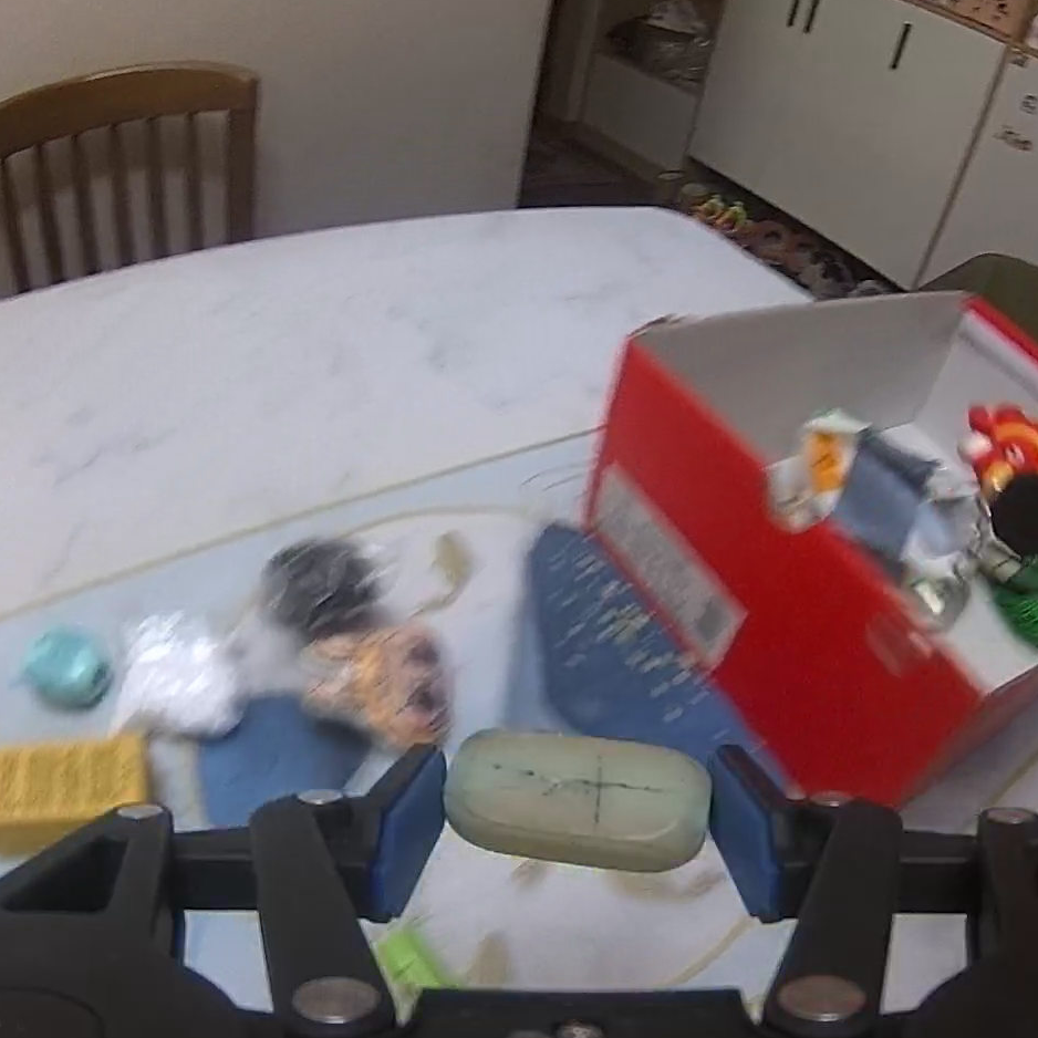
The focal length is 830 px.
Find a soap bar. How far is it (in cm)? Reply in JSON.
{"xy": [579, 801], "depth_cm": 15.0}
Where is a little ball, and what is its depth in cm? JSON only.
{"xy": [66, 665], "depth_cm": 27.8}
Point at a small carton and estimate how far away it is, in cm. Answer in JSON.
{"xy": [53, 790], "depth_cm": 23.4}
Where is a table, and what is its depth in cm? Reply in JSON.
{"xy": [158, 392], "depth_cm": 42.6}
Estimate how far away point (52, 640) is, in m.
0.28
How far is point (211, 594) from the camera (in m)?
0.34
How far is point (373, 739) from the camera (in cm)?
31.0
